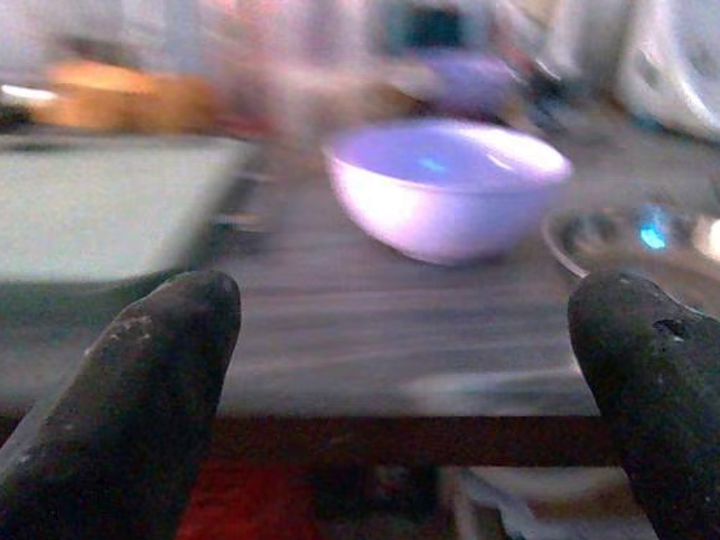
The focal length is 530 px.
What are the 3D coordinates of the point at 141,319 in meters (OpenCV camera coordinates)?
(-0.030, 0.007, 0.074)

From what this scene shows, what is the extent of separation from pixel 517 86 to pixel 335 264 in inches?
15.99

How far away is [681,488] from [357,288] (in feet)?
0.68

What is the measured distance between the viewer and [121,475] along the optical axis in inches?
2.35

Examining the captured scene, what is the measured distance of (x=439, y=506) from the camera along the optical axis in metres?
0.86

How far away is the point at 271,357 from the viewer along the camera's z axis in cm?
21.8

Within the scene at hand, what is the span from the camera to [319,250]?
301 millimetres

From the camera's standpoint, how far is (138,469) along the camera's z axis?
62 millimetres

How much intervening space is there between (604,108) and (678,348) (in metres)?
0.68

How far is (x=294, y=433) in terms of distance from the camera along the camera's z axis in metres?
0.20

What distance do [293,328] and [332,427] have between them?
0.182ft

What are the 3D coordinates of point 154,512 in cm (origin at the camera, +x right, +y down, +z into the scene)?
(-2.6, 3.0, 6.7)

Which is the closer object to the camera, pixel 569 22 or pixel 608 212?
pixel 608 212

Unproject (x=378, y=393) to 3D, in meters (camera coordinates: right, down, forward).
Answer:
(0.007, 0.047, 0.202)

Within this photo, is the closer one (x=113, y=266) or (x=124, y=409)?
(x=124, y=409)

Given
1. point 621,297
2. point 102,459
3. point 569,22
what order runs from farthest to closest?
point 569,22
point 621,297
point 102,459

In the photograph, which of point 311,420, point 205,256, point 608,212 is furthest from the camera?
point 608,212

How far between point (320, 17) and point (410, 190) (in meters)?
0.24

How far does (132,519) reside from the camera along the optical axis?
0.06 meters

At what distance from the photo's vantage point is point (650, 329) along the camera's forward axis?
2.92 inches

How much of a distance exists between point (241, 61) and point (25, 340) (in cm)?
38.3

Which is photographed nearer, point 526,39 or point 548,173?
point 548,173

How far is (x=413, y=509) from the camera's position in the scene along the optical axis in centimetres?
90.2
